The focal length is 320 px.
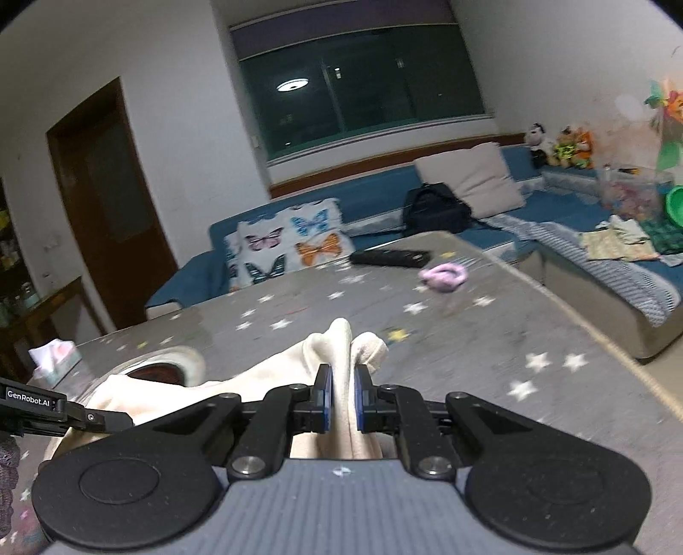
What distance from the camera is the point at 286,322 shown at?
0.465 metres

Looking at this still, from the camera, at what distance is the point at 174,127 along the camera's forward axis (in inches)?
66.82

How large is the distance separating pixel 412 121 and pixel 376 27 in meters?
0.968

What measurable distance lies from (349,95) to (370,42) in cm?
57.6

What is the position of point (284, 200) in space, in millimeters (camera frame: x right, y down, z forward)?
(-348, -590, 1874)

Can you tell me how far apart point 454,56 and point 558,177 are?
1.628 metres

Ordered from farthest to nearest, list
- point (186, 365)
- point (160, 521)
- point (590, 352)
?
point (186, 365), point (590, 352), point (160, 521)

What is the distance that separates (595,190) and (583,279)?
0.711m

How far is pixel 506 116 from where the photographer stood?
2.131 metres

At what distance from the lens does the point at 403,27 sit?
6.739 ft

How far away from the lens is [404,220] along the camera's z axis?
172.8 centimetres

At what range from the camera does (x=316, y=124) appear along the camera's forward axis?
7.865 feet

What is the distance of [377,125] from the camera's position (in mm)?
2440

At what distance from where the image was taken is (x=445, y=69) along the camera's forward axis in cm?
225.2

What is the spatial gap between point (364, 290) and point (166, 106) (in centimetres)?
209.6

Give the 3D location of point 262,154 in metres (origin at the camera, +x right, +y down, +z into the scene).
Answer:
(-0.602, -1.085, 2.224)

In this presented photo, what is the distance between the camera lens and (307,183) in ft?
6.992

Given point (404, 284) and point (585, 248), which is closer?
point (404, 284)

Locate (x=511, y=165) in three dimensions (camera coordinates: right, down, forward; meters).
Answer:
(1.151, -0.885, 1.794)

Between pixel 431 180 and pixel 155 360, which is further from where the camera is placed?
pixel 431 180

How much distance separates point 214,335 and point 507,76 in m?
2.755

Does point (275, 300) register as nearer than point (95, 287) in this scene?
Yes

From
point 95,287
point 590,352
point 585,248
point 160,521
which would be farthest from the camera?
point 95,287
